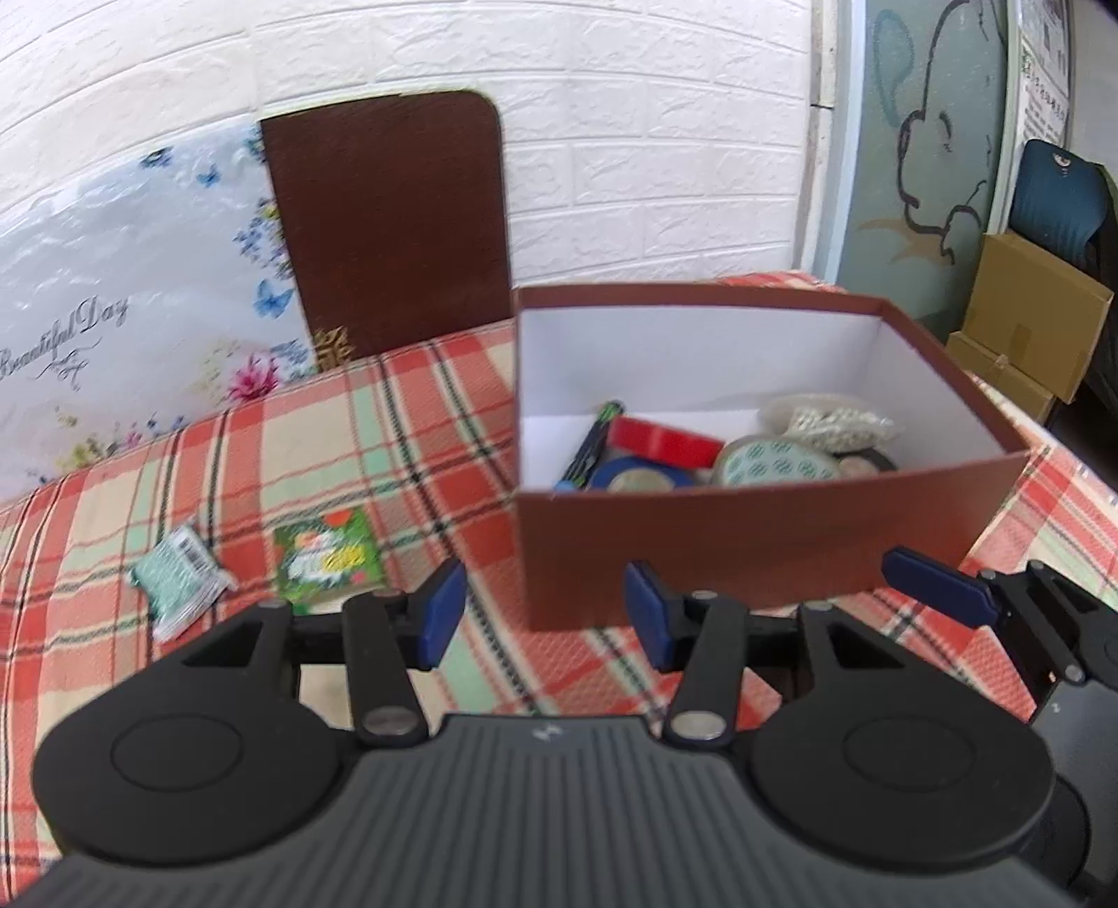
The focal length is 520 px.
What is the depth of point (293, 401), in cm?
40.3
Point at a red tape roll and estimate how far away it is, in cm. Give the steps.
Location: (664, 439)
Edge pixels: (609, 430), (715, 459)
Span in pixels = sqrt((715 - 609)^2 + (459 - 430)^2) = 110 px
Actual span ≈ 6.4 cm
Depth = focal length * actual span / span in pixels = 520 * 6.4 / 110 = 30.3 cm
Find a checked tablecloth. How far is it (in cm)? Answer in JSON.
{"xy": [209, 489], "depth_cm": 32.4}
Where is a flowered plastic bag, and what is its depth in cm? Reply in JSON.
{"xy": [140, 327], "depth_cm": 33.9}
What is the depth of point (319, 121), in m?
0.330
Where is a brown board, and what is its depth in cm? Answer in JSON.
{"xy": [392, 223], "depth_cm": 41.0}
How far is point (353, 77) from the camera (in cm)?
33.4
